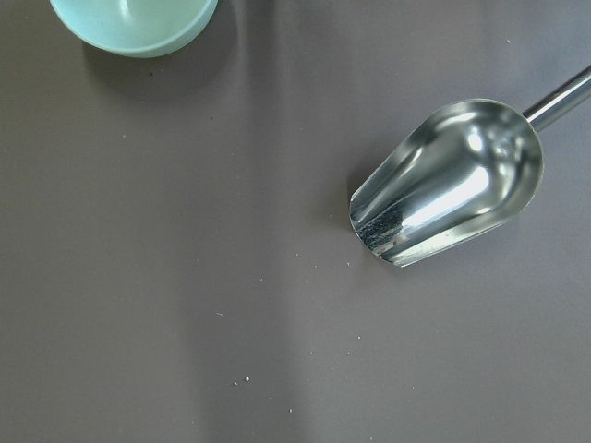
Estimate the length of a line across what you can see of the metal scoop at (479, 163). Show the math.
Actual size ≈ 9.8 cm
Endpoints: (450, 104), (508, 220)
Apparent size = sqrt((508 - 450)^2 + (220 - 104)^2) = 130 px
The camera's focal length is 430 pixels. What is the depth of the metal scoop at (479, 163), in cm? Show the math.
Depth = focal length * actual size / apparent size = 430 * 9.8 / 130 = 32.4 cm
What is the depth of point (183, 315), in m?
0.371
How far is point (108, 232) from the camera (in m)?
0.374
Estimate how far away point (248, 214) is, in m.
0.366
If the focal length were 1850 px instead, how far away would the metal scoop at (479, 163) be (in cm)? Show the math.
Depth = focal length * actual size / apparent size = 1850 * 9.8 / 130 = 139.5 cm
